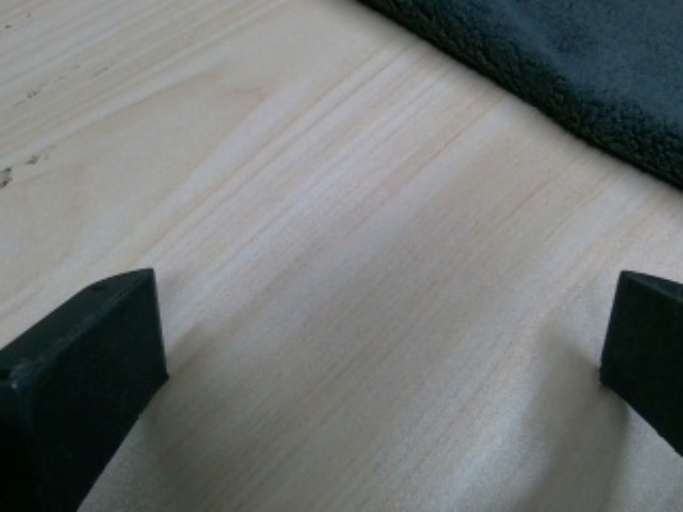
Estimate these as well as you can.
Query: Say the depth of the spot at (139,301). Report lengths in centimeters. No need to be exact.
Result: 8 centimeters.
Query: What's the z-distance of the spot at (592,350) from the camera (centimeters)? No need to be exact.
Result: 10 centimeters.
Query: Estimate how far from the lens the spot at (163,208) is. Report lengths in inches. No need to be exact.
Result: 5 inches.
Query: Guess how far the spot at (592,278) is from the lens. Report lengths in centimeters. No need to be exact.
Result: 11 centimeters.
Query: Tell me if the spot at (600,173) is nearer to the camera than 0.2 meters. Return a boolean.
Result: True
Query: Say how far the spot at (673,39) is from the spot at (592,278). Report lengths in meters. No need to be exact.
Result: 0.09 meters.
